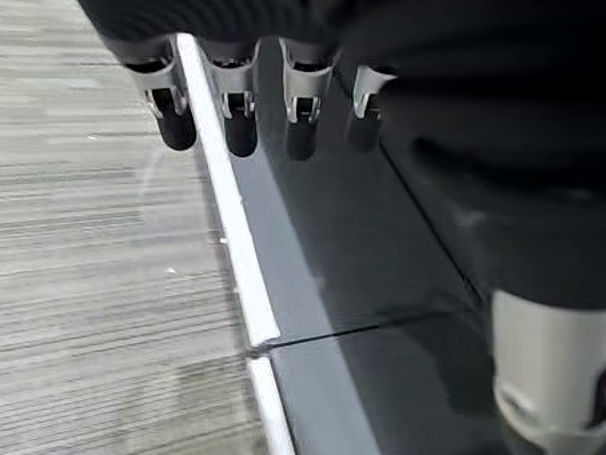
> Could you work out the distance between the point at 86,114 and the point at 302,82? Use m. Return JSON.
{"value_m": 0.944}
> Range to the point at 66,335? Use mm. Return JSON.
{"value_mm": 618}
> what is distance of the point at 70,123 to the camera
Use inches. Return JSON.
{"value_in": 35.4}
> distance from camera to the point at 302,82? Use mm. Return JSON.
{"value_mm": 137}
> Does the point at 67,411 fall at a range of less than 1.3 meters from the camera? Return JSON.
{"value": true}
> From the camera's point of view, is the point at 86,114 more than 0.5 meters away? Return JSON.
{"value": true}
